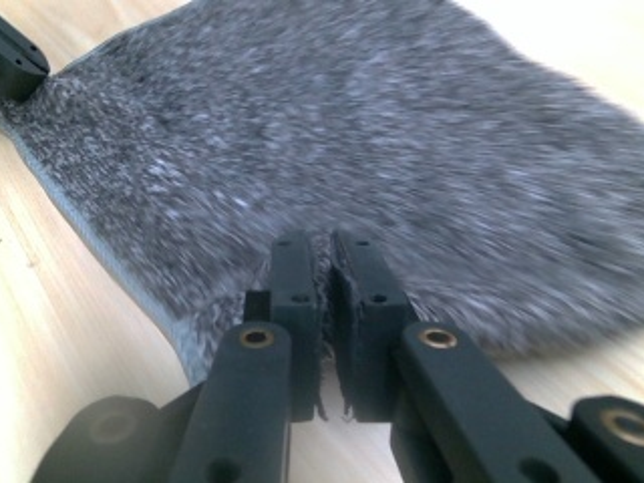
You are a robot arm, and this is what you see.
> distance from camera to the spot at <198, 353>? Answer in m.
Depth: 0.141 m.
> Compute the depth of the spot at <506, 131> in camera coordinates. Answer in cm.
22.0 cm, roughly.
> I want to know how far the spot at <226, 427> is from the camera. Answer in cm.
Maybe 5.2 cm.
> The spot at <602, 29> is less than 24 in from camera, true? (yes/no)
yes
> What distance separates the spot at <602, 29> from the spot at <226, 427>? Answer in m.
It comes to 0.317 m.
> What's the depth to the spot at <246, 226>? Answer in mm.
The spot at <246, 226> sits about 181 mm away.
